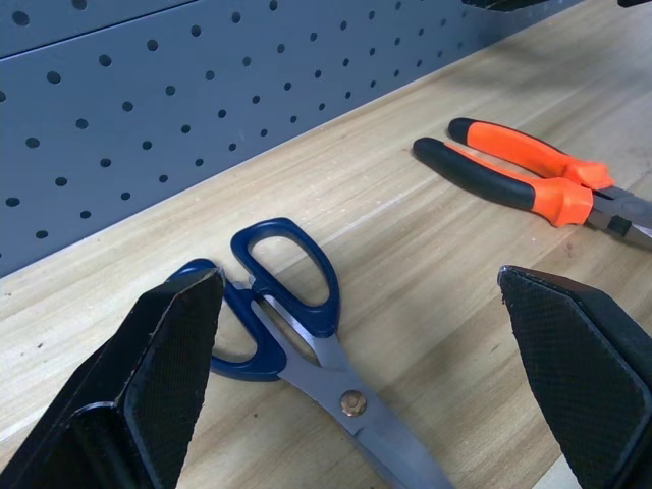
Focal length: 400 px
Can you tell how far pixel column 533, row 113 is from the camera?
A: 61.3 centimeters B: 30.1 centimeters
B
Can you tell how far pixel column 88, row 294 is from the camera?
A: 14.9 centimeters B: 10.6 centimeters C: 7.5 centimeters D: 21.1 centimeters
D
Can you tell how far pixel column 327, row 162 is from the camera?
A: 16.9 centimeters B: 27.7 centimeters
B
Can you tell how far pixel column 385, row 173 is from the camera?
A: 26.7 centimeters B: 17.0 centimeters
A
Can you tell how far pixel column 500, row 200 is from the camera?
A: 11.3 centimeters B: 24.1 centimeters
B
